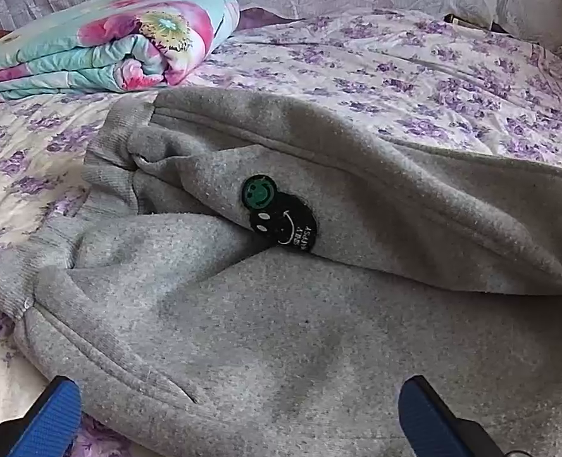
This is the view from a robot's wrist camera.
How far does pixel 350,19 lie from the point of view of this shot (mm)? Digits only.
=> 745
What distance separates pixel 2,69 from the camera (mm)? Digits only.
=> 491
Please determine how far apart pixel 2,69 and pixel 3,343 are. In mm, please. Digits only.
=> 564
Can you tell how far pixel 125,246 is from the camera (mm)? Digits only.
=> 198
